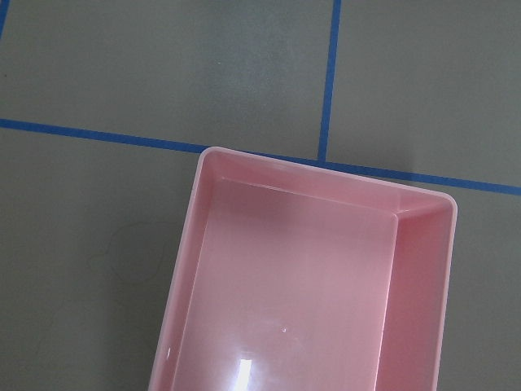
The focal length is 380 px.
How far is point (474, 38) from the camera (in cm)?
49.4
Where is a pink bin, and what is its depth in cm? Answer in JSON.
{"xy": [310, 283], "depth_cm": 43.5}
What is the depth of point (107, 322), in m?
0.416
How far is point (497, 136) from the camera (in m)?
0.479
